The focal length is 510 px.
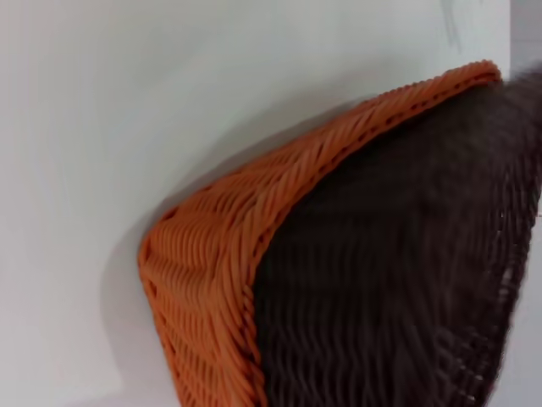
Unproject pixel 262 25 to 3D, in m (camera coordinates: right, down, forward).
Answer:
(-0.008, -0.103, 0.296)

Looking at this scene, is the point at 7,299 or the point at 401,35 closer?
the point at 7,299

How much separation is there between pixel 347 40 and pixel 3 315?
0.910ft

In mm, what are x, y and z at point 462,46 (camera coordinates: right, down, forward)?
(193, -165, 538)

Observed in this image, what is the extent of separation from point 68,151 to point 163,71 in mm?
62

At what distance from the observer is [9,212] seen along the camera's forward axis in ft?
0.680

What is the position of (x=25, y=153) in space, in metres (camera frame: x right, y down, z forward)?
(-0.100, -0.020, 0.207)

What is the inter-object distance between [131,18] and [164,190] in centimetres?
8.4

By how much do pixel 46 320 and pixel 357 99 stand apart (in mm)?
268

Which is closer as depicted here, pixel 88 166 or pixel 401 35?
pixel 88 166

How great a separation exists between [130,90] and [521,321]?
1.630 ft

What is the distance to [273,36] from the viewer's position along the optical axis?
1.004 ft

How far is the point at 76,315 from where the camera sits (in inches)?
9.48

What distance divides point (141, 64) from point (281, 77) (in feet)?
0.341

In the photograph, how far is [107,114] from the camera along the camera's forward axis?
232mm

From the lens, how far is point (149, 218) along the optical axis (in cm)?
26.2

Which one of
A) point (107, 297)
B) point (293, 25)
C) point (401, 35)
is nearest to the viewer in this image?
point (107, 297)

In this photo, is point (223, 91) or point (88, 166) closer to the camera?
point (88, 166)

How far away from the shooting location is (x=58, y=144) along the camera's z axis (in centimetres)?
21.7

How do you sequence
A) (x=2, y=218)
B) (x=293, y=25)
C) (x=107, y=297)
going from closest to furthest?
1. (x=2, y=218)
2. (x=107, y=297)
3. (x=293, y=25)

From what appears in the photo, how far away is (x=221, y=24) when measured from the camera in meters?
0.272

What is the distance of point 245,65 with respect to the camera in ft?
0.959

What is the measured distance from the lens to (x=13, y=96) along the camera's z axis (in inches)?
7.84
